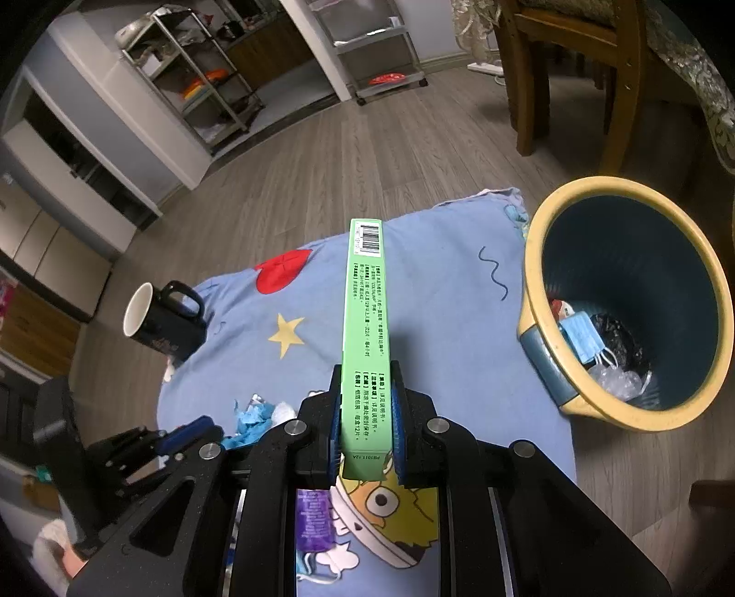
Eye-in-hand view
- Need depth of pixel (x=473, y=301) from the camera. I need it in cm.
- about 24.0 centimetres
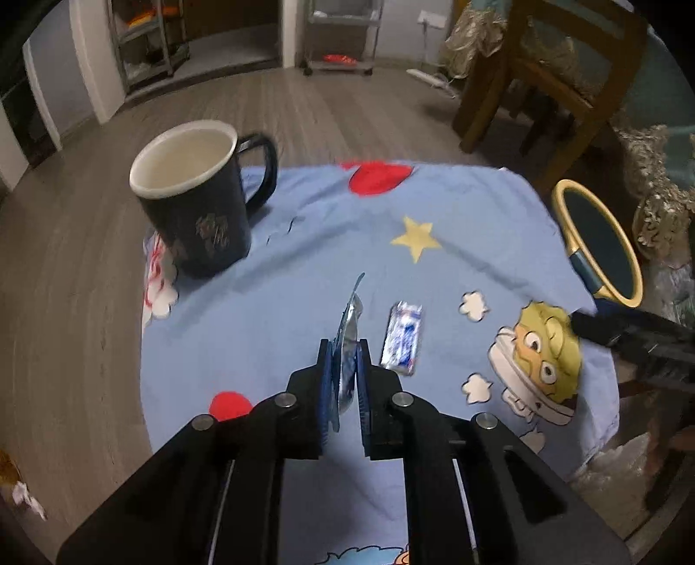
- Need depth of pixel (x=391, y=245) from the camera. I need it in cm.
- about 25.8 centimetres
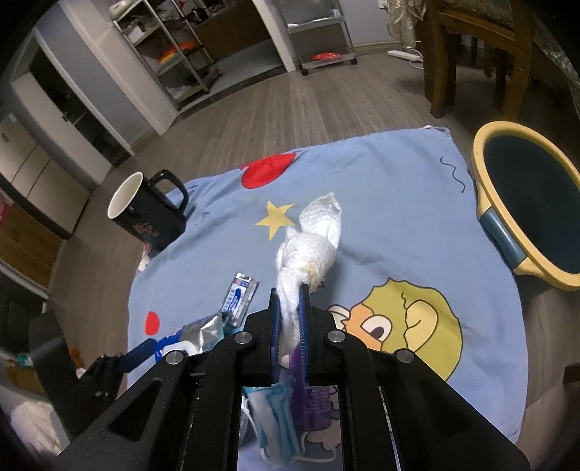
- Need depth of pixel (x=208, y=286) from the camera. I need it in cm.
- about 26.0 centimetres
